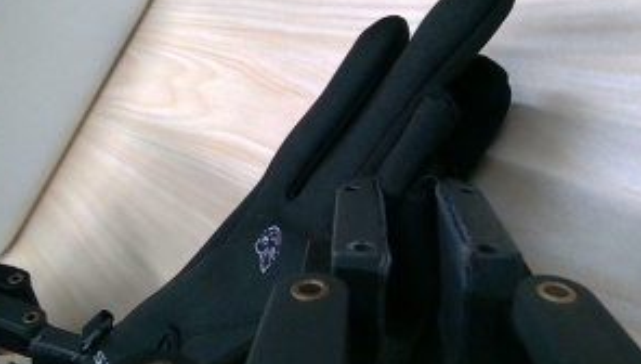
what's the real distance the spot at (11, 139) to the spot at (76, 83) 2.3 inches.
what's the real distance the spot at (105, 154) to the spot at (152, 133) 2.2 inches.
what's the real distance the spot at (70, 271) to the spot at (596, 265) 11.7 inches.
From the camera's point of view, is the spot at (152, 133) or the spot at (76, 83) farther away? The spot at (76, 83).
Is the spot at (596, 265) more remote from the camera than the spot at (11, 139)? Nope.
